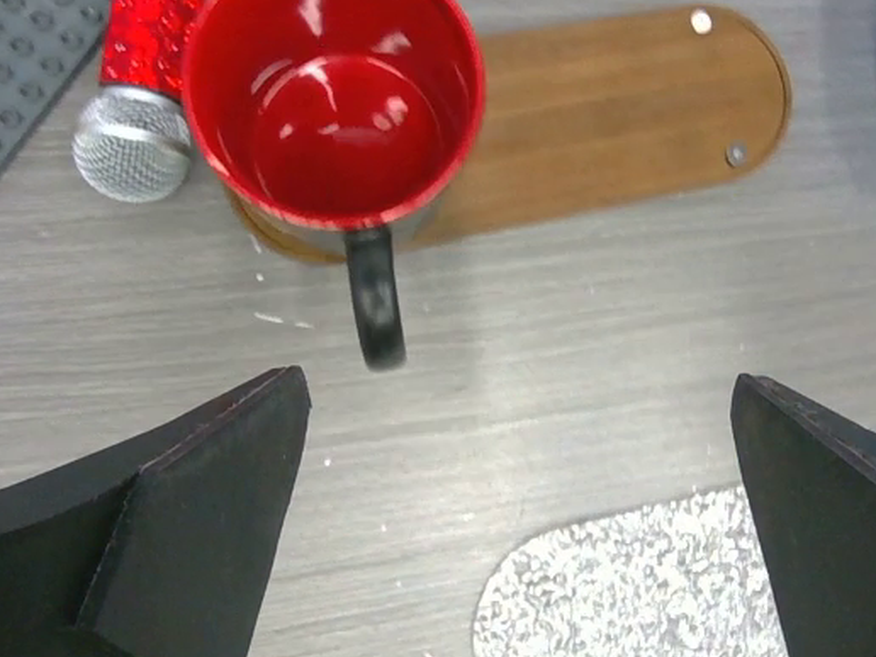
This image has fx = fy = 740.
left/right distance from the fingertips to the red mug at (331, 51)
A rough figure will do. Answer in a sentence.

In the left-right direction, the red mug at (331, 51) is displaced from the claw by 9 centimeters left.

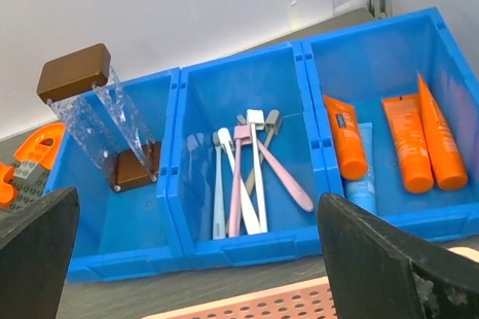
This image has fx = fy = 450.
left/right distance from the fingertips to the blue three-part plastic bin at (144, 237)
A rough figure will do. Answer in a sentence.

In the left-right direction, the blue three-part plastic bin at (144, 237) is displaced from the claw by 7 centimeters left.

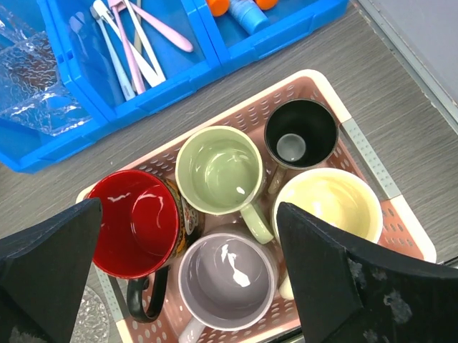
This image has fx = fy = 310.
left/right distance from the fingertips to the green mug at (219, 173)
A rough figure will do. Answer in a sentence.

In the left-right direction, the green mug at (219, 173) is displaced from the claw by 4 centimeters right.

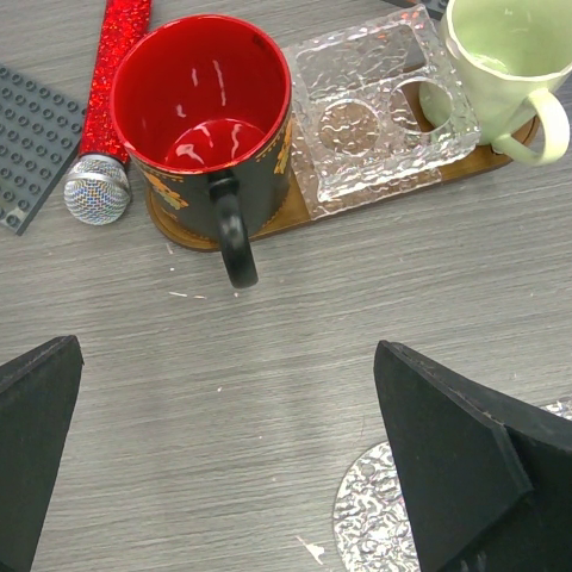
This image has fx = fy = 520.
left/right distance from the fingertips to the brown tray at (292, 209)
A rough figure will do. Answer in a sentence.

In the left-right direction, the brown tray at (292, 209) is displaced from the claw by 5 centimeters right.

